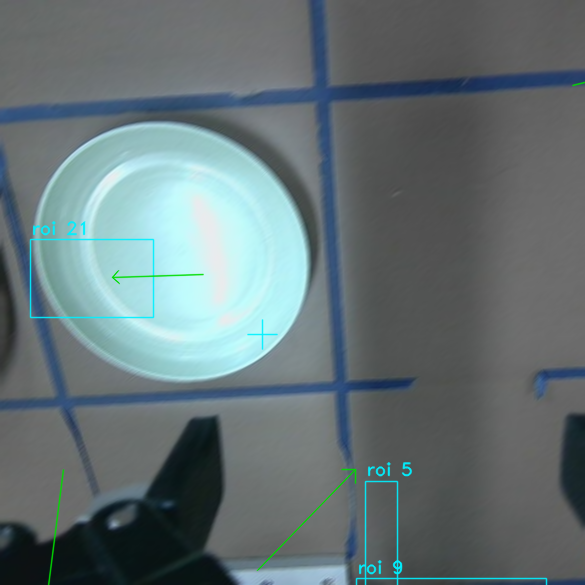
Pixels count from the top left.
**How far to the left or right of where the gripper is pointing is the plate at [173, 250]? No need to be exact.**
About 15 cm left.

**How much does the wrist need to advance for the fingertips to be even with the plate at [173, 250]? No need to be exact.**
Estimated 28 cm.

